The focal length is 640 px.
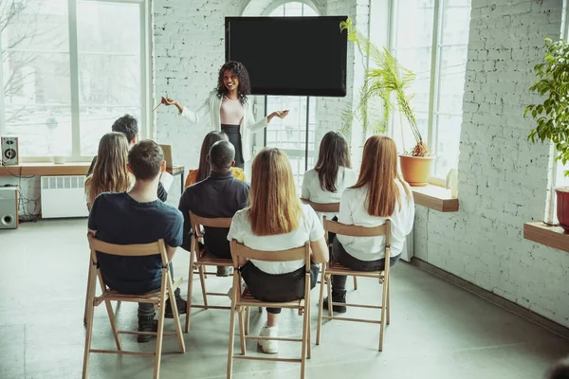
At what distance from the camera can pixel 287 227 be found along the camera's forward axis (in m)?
3.30

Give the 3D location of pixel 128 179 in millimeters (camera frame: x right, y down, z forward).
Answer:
(-969, -62, 3990)

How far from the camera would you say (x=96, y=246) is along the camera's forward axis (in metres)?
3.28

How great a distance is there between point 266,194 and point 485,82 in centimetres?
234

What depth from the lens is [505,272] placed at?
15.2 ft

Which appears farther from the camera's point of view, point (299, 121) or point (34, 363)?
point (299, 121)

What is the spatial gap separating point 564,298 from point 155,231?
2625mm

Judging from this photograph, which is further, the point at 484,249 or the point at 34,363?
the point at 484,249

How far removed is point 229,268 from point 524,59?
277 centimetres

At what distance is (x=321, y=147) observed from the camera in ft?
14.8

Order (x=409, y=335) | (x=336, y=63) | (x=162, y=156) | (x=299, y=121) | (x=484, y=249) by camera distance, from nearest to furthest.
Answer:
(x=162, y=156) < (x=409, y=335) < (x=484, y=249) < (x=336, y=63) < (x=299, y=121)

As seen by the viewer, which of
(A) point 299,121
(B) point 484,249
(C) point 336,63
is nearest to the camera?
(B) point 484,249

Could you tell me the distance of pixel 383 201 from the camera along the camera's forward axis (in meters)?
3.89

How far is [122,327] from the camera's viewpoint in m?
4.18

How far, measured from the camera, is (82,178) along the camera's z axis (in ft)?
24.2

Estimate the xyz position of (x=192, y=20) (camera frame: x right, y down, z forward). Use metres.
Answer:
(-1.09, -1.99, 7.55)

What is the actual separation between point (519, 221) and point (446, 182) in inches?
41.1

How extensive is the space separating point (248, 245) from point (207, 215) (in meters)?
0.70

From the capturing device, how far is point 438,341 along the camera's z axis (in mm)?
4023

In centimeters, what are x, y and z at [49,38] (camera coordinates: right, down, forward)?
(-269, -174, 737)

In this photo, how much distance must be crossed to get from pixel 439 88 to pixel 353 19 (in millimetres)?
1375

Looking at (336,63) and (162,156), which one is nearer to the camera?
(162,156)

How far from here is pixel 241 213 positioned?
11.1 ft
